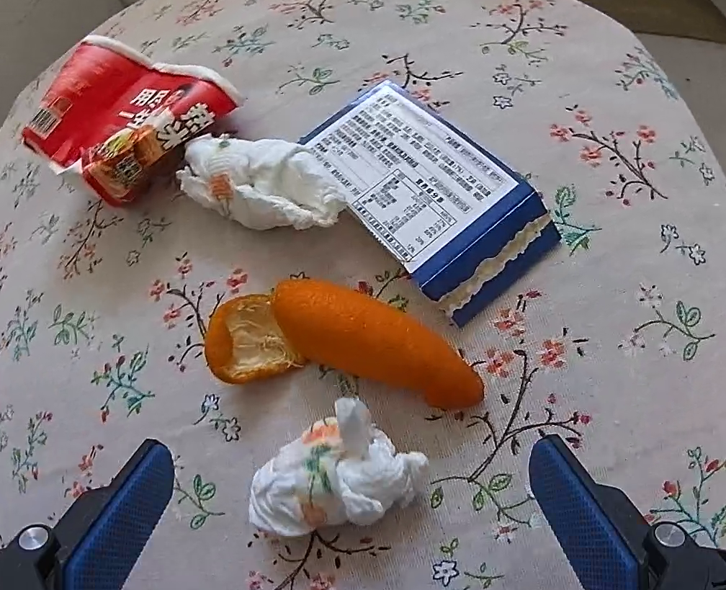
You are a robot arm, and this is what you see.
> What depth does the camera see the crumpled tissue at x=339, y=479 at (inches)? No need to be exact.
5 in.
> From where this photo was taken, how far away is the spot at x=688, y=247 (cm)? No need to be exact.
15 cm.
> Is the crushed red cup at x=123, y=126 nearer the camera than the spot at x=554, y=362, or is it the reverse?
The spot at x=554, y=362.
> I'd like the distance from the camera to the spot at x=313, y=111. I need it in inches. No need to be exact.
9 in.
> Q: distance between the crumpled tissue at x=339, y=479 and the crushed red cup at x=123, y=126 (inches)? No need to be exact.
8 in.
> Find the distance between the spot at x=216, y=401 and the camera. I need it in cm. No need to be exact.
17 cm.
